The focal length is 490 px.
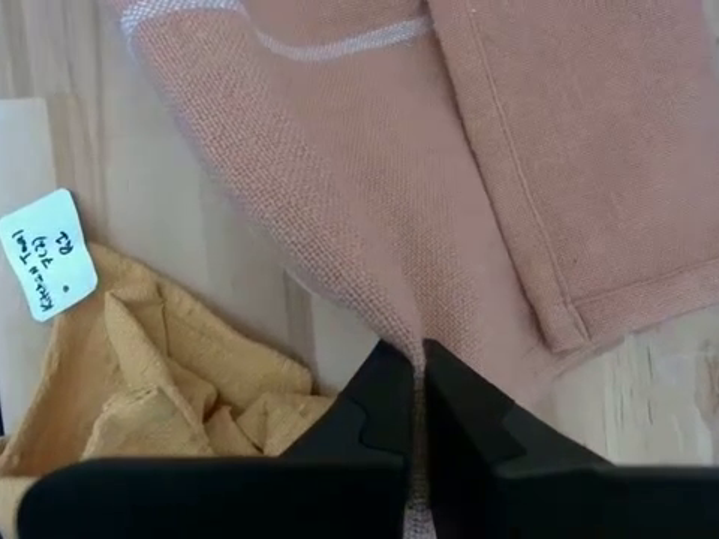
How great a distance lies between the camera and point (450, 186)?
0.187m

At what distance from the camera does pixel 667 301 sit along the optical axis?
205mm

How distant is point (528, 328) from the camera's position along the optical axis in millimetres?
202

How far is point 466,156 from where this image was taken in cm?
20.0

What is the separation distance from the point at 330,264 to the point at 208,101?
47mm

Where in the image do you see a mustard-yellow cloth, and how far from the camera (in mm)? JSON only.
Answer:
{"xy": [150, 397], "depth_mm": 139}

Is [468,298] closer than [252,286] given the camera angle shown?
Yes

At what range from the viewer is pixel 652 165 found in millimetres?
205

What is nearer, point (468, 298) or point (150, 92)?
point (468, 298)

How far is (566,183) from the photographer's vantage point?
0.202m

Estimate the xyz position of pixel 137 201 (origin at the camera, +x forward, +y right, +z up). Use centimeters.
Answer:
(21.2, -9.7, 3.0)

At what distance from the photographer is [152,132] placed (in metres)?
0.210

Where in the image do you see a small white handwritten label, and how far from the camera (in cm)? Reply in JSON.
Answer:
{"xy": [41, 253], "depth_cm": 20.4}

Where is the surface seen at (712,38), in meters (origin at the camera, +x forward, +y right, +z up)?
(0.215, 0.158, 0.104)

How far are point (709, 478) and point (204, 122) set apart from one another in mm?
108

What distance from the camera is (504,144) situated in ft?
0.659

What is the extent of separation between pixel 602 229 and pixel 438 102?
0.286 ft

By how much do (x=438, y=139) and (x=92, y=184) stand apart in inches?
5.86

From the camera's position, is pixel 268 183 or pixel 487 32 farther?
pixel 487 32
